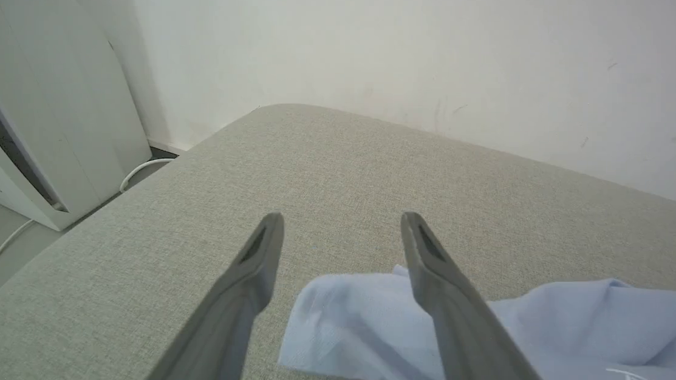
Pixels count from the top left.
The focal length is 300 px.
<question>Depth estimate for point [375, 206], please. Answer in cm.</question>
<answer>roughly 28.0 cm</answer>
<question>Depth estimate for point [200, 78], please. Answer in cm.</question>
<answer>roughly 75.0 cm</answer>
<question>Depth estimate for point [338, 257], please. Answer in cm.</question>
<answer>roughly 23.2 cm</answer>
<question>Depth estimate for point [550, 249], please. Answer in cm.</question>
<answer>roughly 24.3 cm</answer>
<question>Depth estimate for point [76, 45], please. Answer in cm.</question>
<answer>roughly 65.2 cm</answer>
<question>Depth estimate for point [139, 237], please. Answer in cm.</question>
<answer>roughly 25.5 cm</answer>
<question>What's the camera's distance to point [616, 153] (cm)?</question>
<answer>roughly 48.5 cm</answer>
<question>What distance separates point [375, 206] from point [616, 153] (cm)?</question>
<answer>roughly 50.4 cm</answer>
